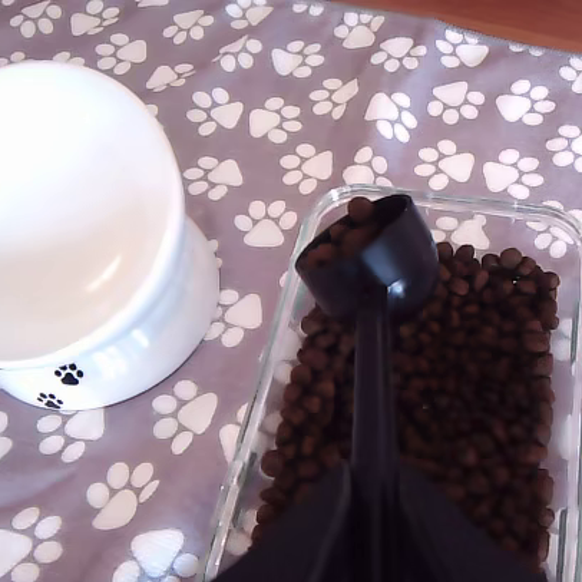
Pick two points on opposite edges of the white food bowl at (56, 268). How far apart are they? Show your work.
Actual size ≈ 14.7 cm
Edge pixels: (57, 63), (57, 407)
Size in pixels = 407 - 63 = 344 px
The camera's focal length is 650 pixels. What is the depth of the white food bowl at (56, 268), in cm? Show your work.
Distance from the camera = focal length × actual size / size in pixels = 650 × 14.7 / 344 = 27.8 cm
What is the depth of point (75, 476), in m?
0.285
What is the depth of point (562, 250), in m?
0.323
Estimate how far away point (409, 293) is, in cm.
20.3
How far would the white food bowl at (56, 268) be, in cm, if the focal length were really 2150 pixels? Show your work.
Distance from the camera = focal length × actual size / size in pixels = 2150 × 14.7 / 344 = 91.9 cm
